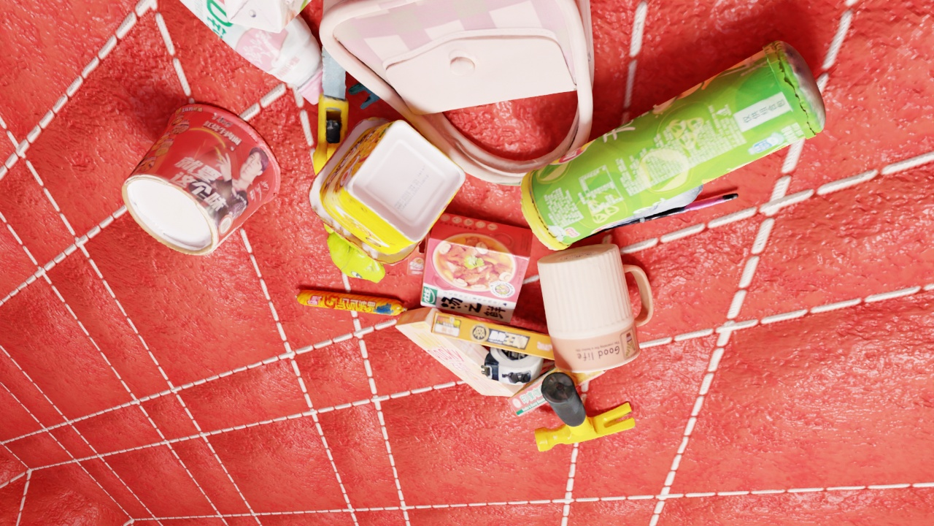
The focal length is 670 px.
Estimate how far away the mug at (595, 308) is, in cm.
64.9
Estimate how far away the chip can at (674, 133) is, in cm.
50.8
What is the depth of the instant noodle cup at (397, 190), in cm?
59.5
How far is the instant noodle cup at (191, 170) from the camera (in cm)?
71.4
